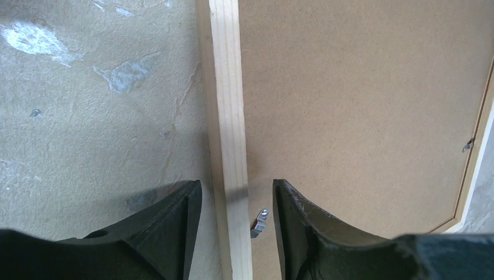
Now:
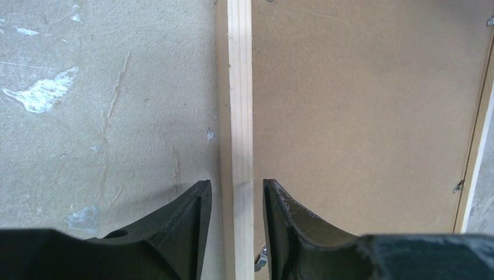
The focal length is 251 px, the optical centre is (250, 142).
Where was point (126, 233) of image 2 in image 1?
on the gripper
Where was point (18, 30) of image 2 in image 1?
[117, 10]
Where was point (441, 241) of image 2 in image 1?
on the gripper
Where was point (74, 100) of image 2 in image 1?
[153, 84]
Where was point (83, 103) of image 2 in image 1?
[160, 88]
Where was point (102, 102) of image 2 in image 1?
[177, 89]
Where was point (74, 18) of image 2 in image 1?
[167, 4]
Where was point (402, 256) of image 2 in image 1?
on the gripper
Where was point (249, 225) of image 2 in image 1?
hidden
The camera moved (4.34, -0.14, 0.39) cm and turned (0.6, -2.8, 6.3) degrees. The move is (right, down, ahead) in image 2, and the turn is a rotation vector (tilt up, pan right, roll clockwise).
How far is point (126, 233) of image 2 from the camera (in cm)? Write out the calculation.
Same point in image 1: it moves with the camera, so can't triangulate
Depth by eye ≈ 7.2 cm
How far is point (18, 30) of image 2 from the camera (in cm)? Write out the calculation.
Same point in image 1: (117, 10)
Lens distortion: small
Corrected for the turn = (117, 10) rotated by (-0.6, 2.8, -6.3) degrees = (120, 31)
Parallax in x = 120 - 18 = 102 px
Pixels from centre = 120 - 250 = -130 px
Depth = (focal length * move right - pixels from centre * move ahead) / parallax = (251 * 4.34 - (-130) * 0.39) / 102 = (1089.34 - (-50.7)) / 102 = 1140.04 / 102 = 11.2 cm
